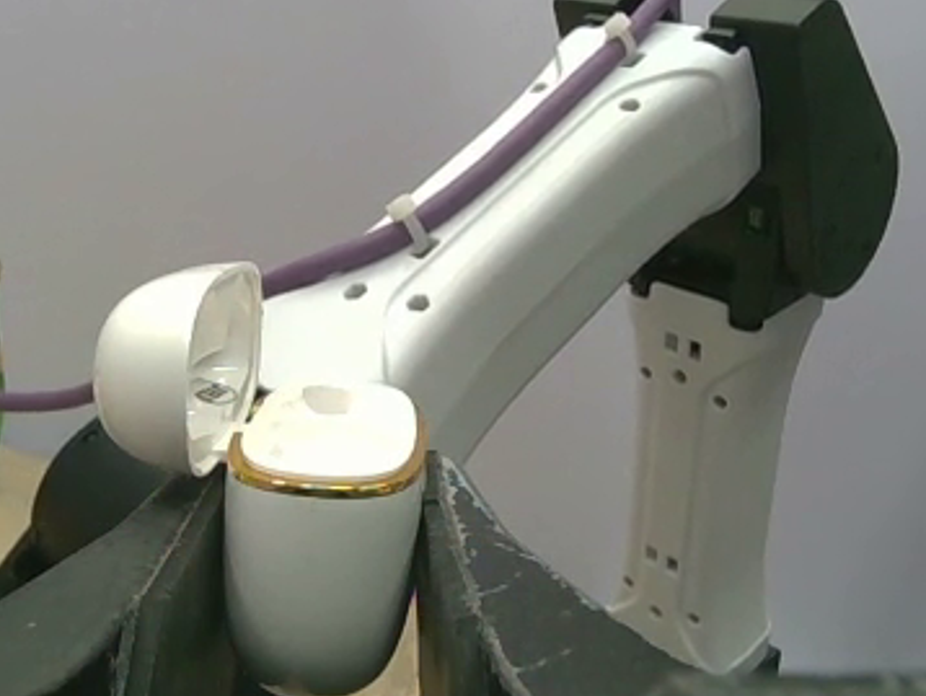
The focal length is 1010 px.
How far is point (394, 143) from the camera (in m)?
0.810
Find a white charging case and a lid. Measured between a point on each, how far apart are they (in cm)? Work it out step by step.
White charging case: at (324, 485), depth ~ 10.3 cm
Lid: at (174, 371), depth ~ 10.8 cm
Offset across the image ~ 2.0 cm
Depth offset = 10.8 - 10.3 = 0.5 cm
Distance = sqrt(offset across the image**2 + depth offset**2) = sqrt(2.0**2 + 0.5**2) = 2.1 cm
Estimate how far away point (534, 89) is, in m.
0.318
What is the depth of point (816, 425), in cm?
74.4
